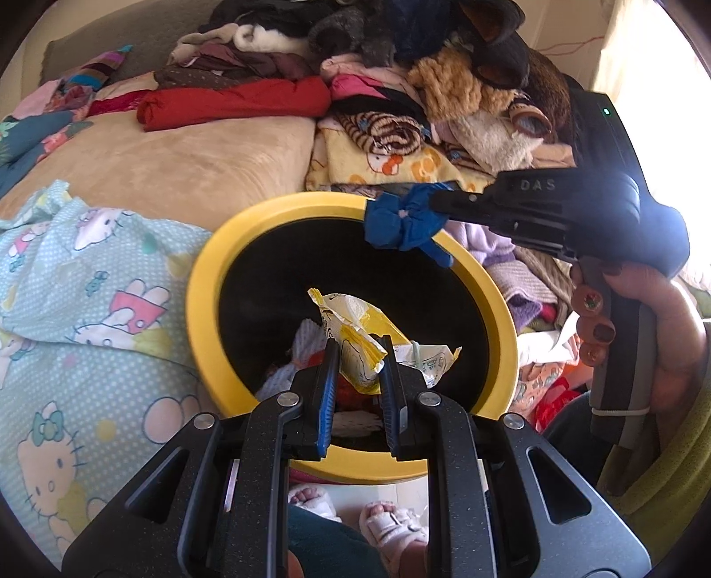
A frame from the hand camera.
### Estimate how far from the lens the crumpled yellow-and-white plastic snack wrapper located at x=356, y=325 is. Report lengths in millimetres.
Approx. 124 millimetres

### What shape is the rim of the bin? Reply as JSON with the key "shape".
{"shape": "round"}

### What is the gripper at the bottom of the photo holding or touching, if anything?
Its two fingertips are at a crumpled yellow-and-white wrapper, over the open bin.

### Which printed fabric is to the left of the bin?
a light-blue Hello Kitty blanket

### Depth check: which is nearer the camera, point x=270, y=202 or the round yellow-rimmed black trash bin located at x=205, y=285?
The round yellow-rimmed black trash bin located at x=205, y=285

